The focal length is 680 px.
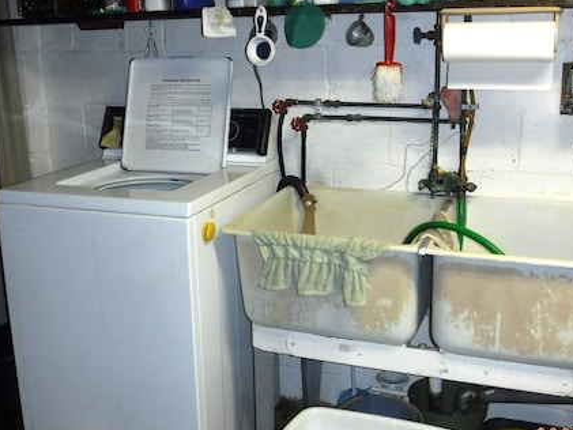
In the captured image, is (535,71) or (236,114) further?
(236,114)

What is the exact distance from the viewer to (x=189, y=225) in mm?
1727

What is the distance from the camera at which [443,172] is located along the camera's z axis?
208cm

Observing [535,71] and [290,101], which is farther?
[290,101]

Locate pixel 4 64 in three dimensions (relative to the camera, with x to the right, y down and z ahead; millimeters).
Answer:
(-995, -531, 2367)

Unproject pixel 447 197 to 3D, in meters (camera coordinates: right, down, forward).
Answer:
(0.49, -0.05, 2.08)

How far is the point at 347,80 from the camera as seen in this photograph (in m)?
2.16

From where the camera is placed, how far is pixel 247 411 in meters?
2.18

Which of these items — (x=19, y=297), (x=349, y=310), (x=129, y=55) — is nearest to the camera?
(x=349, y=310)

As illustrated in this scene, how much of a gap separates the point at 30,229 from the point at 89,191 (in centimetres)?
20

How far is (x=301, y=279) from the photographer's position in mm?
1638

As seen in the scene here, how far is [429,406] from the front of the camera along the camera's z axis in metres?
2.04

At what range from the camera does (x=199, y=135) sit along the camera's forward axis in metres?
2.24

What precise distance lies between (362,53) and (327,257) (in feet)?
2.63

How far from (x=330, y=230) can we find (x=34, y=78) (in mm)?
1284

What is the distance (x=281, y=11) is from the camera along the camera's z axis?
198 centimetres

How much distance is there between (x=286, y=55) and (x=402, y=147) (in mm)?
484

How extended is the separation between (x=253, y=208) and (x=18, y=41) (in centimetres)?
128

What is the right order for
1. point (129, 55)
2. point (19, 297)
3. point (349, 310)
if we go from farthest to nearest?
point (129, 55) > point (19, 297) > point (349, 310)

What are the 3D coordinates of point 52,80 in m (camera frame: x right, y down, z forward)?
(-0.89, -0.51, 2.55)

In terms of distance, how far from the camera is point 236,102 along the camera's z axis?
7.64 ft

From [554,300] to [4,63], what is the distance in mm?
1943

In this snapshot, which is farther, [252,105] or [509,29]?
[252,105]
